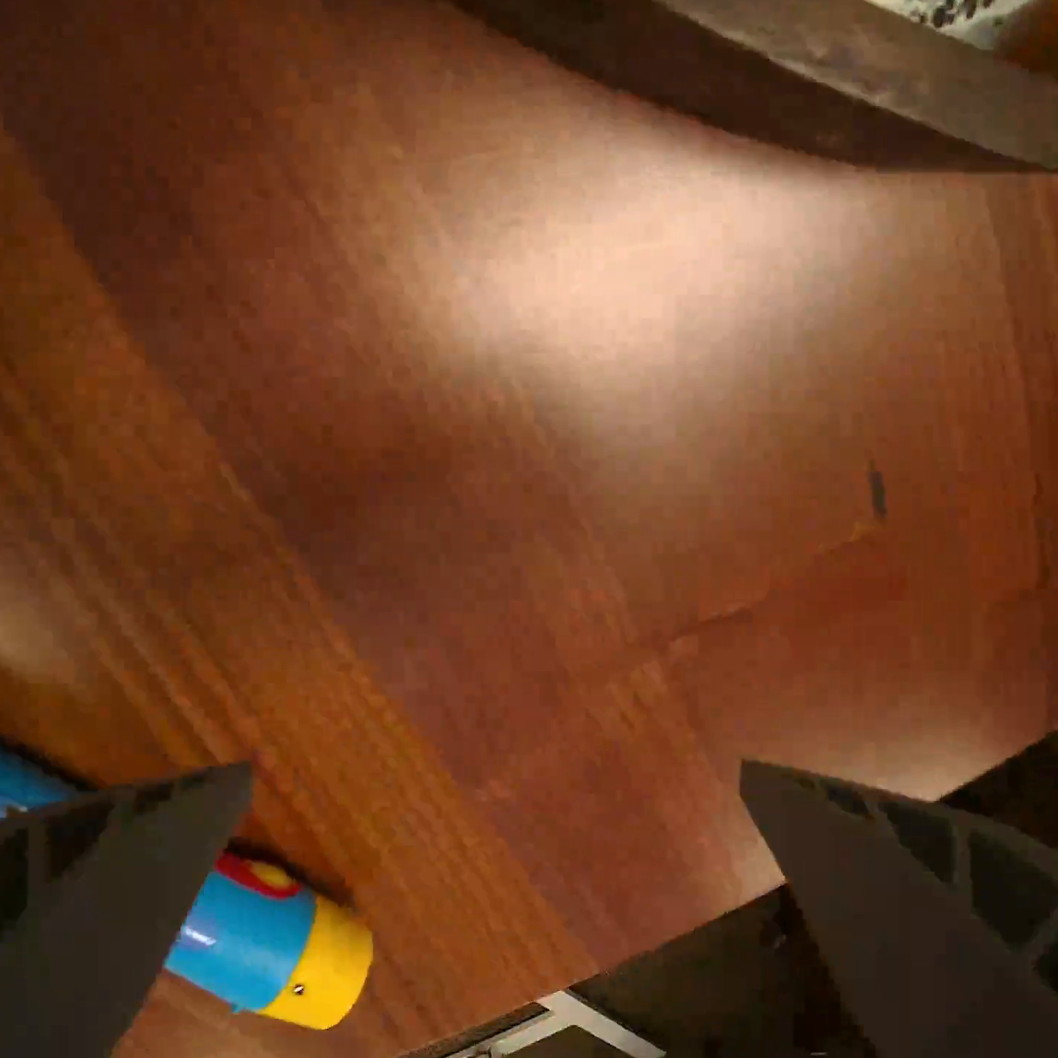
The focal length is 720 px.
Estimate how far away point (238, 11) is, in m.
0.122
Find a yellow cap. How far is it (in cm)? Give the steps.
Pixel: (336, 956)
Edges: (299, 1025), (352, 914)
Span in the image = √((352 − 299)² + (1025 − 914)²) = 123 px
Real span ≈ 3.3 cm
Depth = focal length × real span ÷ span in the image = 720 × 3.3 ÷ 123 = 19.3 cm
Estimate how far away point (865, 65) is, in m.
0.098
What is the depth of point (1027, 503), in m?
0.195
